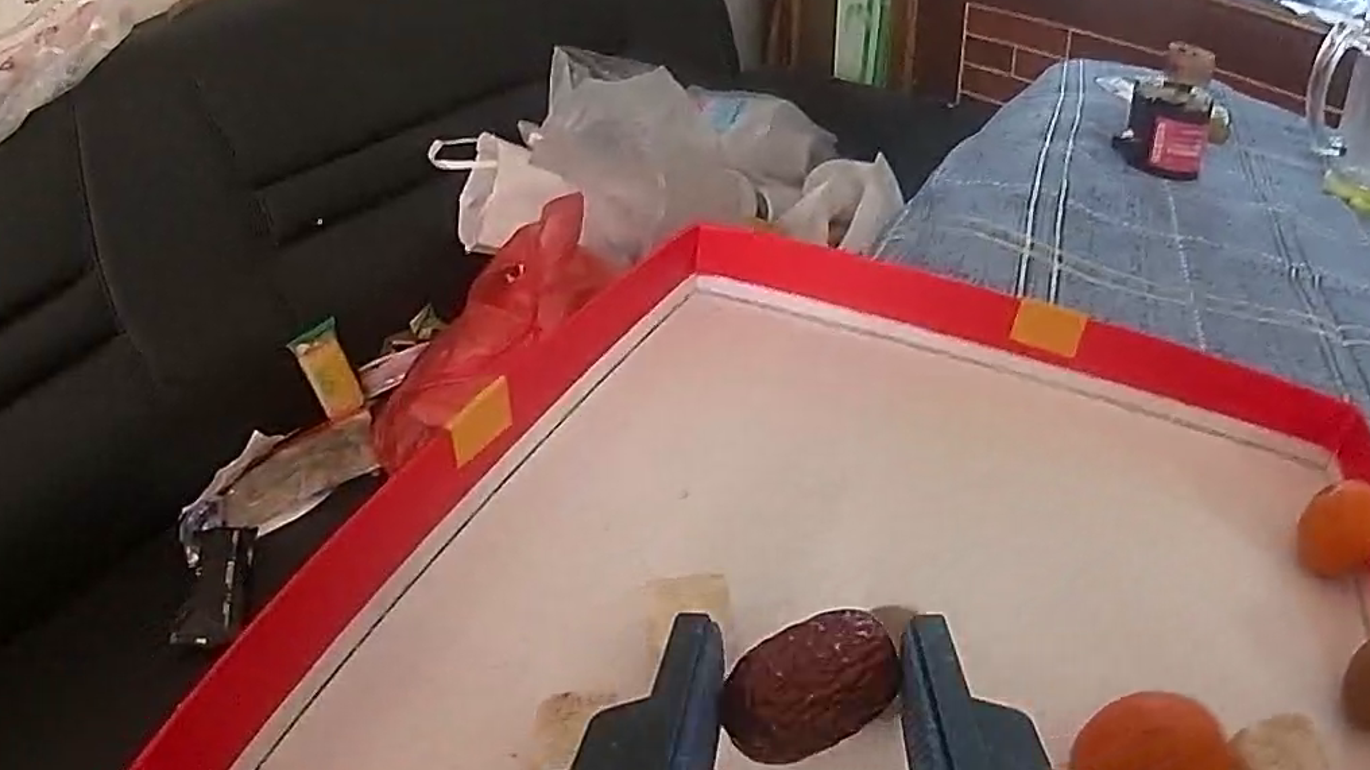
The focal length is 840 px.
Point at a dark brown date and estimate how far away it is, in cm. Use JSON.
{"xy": [813, 685], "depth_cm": 11.1}
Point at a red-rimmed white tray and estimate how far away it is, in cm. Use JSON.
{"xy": [1211, 375], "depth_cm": 26.9}
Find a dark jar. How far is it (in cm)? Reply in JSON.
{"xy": [1171, 126], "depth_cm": 48.8}
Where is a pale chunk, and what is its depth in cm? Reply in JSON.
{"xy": [1278, 766], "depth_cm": 13.7}
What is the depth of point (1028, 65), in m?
1.205
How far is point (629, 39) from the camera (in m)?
1.125
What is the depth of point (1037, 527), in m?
0.226
